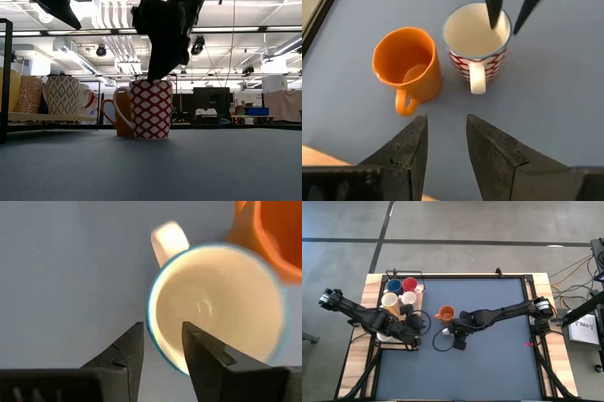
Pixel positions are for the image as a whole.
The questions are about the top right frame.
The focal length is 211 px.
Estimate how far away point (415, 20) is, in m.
0.424
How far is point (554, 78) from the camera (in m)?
0.319
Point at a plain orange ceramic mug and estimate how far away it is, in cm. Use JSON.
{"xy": [407, 65], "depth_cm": 35.4}
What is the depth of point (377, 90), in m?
0.385
